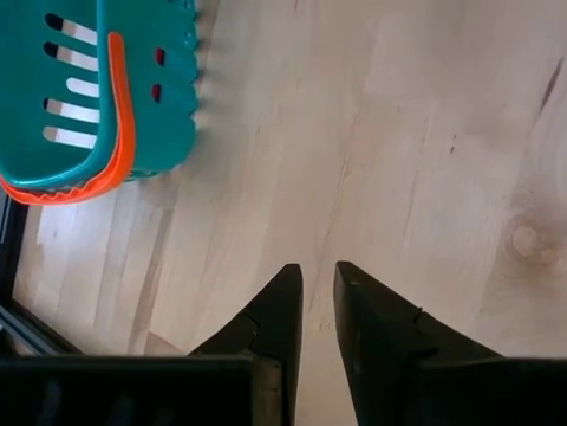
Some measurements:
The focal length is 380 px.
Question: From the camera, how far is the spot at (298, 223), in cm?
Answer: approximately 26.2cm

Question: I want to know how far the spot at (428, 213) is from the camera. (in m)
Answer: approximately 0.220m

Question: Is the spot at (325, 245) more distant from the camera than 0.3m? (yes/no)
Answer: no

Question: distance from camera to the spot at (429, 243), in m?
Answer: approximately 0.218m

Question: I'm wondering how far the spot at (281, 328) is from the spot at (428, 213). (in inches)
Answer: approximately 6.9in

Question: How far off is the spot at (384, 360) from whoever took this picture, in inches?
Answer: approximately 2.6in

